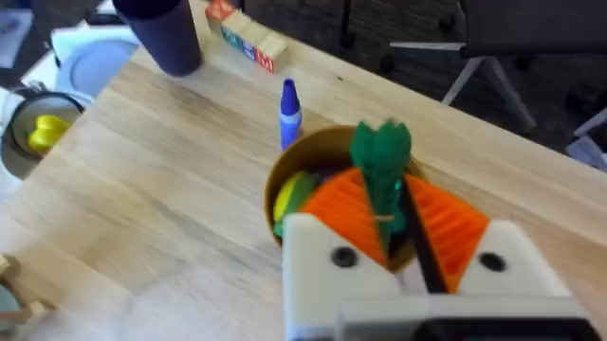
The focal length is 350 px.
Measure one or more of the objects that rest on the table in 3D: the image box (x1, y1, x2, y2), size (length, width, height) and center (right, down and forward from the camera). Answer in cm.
wooden letter block: [255, 33, 288, 73]; [3.6, 3.1, 3.1]; [-3.7, -14.3, 43.4] cm
wooden letter block: [240, 22, 270, 61]; [3.6, 2.8, 2.9]; [-6.2, -16.2, 44.1] cm
wooden letter block: [221, 12, 251, 51]; [3.6, 3.0, 2.8]; [-8.4, -17.8, 44.8] cm

